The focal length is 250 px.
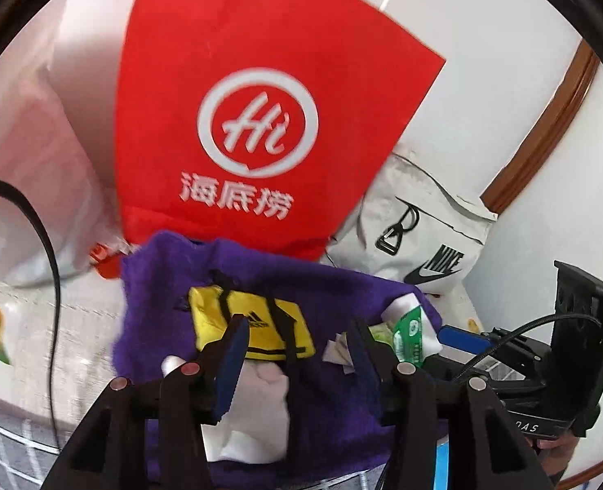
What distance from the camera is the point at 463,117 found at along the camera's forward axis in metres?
0.33

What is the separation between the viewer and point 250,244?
0.810ft

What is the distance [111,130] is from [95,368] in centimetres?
26.3

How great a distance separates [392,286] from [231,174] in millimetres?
240

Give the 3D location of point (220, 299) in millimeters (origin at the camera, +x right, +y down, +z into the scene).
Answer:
(-69, 46, 202)

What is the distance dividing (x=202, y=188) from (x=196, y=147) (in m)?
0.04

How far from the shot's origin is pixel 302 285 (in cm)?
26.9

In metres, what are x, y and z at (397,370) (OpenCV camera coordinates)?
(0.032, 0.041, 0.072)

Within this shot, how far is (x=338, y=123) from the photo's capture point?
0.17 m

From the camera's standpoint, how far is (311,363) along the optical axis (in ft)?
0.71

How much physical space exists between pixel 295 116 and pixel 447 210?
0.25 metres

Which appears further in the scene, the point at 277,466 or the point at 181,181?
the point at 181,181

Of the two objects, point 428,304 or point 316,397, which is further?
point 428,304

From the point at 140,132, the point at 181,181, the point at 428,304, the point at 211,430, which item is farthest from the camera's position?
the point at 428,304

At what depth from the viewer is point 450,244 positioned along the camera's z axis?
0.32m

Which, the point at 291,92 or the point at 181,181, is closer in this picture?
the point at 291,92

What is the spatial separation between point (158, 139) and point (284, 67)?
10.4 cm

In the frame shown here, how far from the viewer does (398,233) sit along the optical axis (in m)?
0.29

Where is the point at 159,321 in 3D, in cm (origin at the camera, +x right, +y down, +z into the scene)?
(-11.6, 6.1, 17.3)

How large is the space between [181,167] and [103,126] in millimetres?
172

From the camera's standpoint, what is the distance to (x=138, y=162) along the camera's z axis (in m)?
0.16

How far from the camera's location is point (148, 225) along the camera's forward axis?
0.21 meters

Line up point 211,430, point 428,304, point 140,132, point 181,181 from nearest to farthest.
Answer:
point 211,430, point 140,132, point 181,181, point 428,304
